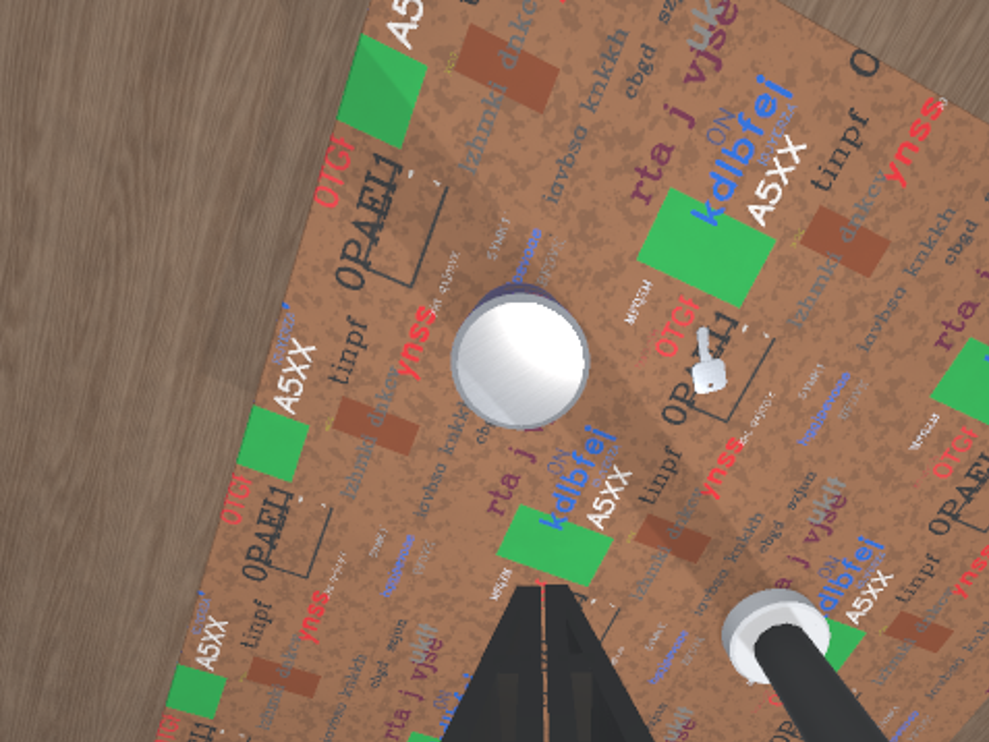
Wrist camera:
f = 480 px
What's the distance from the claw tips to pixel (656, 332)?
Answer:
30.1 centimetres.
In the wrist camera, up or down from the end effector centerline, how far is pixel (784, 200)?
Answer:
Up by 9.6 centimetres.
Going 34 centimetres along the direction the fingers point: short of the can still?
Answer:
No.
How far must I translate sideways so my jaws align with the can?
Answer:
Left by 0.9 centimetres.
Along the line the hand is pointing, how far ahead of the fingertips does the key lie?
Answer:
28.5 centimetres.
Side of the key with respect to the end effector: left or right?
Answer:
Right.
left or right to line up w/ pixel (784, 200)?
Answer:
Right.
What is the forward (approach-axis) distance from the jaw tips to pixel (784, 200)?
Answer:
29.1 centimetres.
